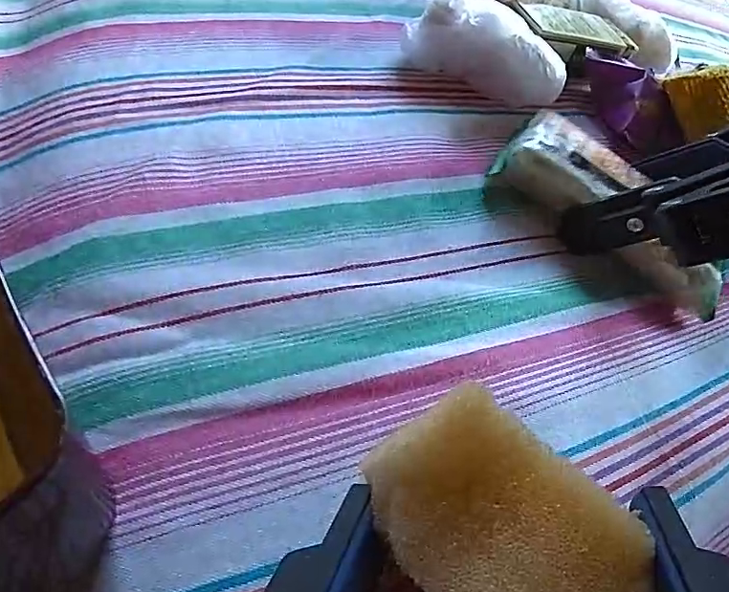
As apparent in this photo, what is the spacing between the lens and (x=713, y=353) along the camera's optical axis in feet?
0.66

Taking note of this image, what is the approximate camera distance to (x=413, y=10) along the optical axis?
28.7cm

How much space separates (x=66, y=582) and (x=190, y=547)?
0.03 meters

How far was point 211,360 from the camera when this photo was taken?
0.15 metres

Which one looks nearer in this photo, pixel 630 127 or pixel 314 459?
pixel 314 459

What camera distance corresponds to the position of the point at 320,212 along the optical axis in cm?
19.4

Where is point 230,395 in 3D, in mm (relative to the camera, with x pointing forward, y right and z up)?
(151, -36, -25)

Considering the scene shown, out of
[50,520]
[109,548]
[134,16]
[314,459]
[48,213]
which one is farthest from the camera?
[134,16]

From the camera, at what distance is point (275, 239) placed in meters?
0.18

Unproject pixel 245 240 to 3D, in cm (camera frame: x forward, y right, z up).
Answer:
(18.0, -3.7, 1.7)

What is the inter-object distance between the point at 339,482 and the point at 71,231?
0.11m

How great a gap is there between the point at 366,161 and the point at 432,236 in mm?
39

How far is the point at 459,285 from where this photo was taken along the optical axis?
0.19 metres

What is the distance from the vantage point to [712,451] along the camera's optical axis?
0.17m

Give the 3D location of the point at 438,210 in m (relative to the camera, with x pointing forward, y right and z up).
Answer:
(0.208, 0.026, 0.030)

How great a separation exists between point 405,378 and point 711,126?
0.20m

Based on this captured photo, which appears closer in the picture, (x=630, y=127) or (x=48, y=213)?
(x=48, y=213)

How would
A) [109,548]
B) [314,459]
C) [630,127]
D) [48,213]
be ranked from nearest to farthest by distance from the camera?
[109,548]
[314,459]
[48,213]
[630,127]

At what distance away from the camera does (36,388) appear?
0.298 feet

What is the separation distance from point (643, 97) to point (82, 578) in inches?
11.60

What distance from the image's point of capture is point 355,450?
0.15m

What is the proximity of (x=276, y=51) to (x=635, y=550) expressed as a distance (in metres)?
0.23

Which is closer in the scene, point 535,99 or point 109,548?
point 109,548
